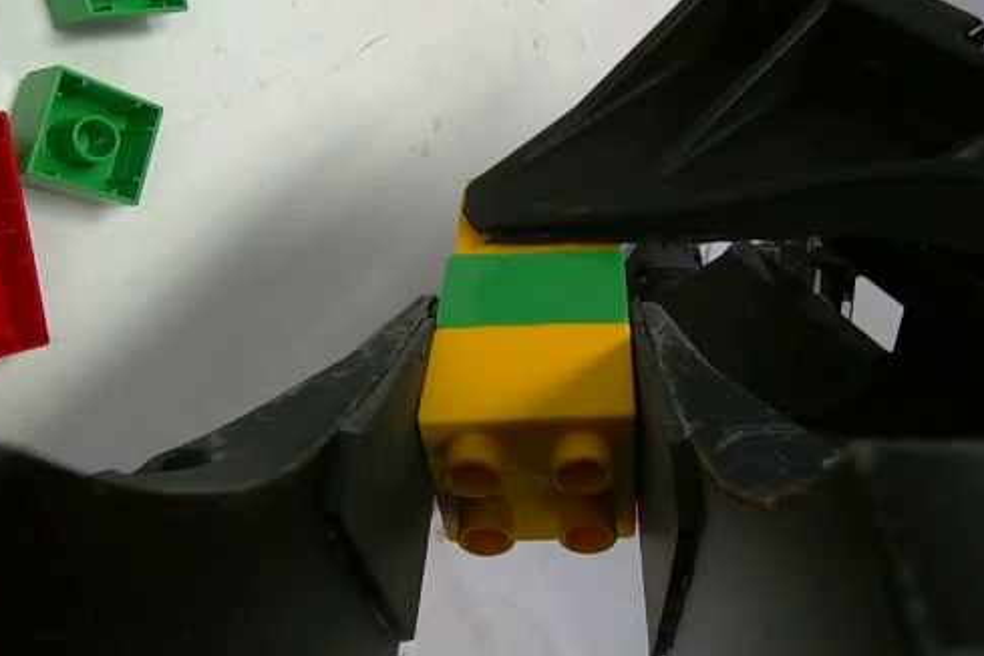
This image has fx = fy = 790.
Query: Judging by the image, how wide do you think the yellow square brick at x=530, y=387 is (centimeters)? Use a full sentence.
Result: The yellow square brick at x=530, y=387 has a width of 3.0 centimeters.
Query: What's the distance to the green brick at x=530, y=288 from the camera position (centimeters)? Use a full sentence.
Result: Along the camera's viewing axis, the green brick at x=530, y=288 is 13.3 centimeters out.
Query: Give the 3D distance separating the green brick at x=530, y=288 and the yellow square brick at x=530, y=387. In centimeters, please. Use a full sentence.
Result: The straight-line distance between the green brick at x=530, y=288 and the yellow square brick at x=530, y=387 is 2.1 centimeters.
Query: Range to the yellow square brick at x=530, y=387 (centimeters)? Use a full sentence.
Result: From the lens, the yellow square brick at x=530, y=387 is about 11.6 centimeters away.
